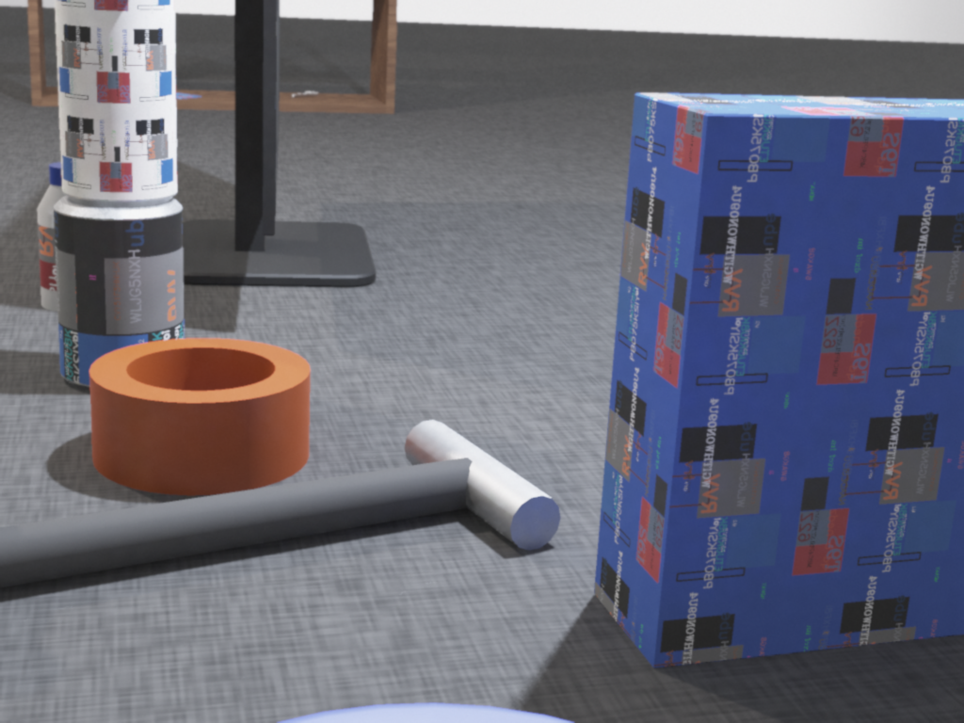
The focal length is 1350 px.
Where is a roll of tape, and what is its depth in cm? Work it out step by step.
Location: (200, 423)
Endpoints: (91, 416), (309, 416)
Size in the image = 309 - 91 = 218 px
Actual size ~ 10.8 cm
Depth = focal length * actual size / size in the image = 1350 * 10.8 / 218 = 66.9 cm
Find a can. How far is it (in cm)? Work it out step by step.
Location: (116, 281)
Endpoints: (58, 293), (183, 291)
Size in the image = sqrt((183 - 58)**2 + (293 - 291)**2) = 125 px
Actual size ~ 7.2 cm
Depth = focal length * actual size / size in the image = 1350 * 7.2 / 125 = 77.8 cm
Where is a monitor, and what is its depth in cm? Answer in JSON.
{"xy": [292, 241], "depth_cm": 119.0}
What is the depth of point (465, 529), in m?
0.640
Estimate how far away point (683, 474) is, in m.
0.501
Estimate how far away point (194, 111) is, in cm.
212.4
